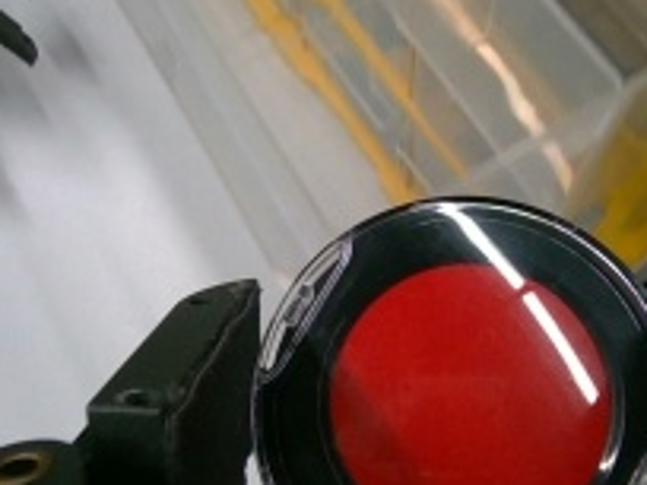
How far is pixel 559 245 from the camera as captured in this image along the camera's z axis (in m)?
0.084

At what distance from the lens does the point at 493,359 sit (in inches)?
3.19

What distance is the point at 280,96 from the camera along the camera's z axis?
0.488 m

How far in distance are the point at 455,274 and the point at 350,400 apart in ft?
0.066

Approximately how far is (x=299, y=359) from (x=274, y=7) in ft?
1.445

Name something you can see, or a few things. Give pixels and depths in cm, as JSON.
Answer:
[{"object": "small round container", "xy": [467, 410], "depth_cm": 8.0}]

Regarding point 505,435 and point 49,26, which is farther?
point 49,26

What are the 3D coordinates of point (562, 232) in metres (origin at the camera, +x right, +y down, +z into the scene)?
(0.030, -0.001, 0.084)

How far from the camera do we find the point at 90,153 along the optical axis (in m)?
0.488

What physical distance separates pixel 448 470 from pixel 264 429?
0.073ft

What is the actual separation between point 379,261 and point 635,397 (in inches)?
1.38

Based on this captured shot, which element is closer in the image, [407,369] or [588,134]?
[407,369]

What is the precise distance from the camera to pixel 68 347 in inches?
17.28

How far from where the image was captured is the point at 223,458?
79 mm

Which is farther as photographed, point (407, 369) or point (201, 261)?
point (201, 261)

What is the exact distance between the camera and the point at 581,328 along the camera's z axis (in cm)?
8.1

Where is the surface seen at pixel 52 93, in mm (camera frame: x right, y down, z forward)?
(-187, -103, 510)

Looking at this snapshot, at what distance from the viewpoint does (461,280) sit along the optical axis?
0.084 meters
